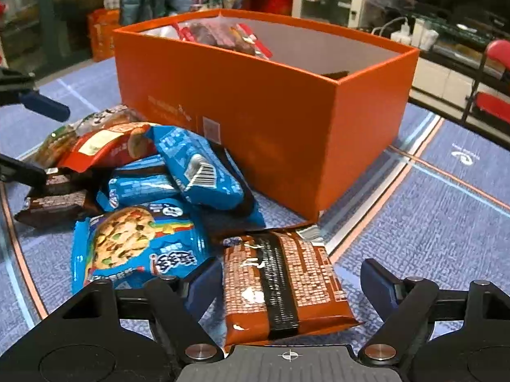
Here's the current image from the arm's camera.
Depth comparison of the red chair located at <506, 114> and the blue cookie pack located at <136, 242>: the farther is the red chair.
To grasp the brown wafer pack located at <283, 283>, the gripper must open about 6 centimeters.
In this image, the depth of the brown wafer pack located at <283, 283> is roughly 15 centimeters.
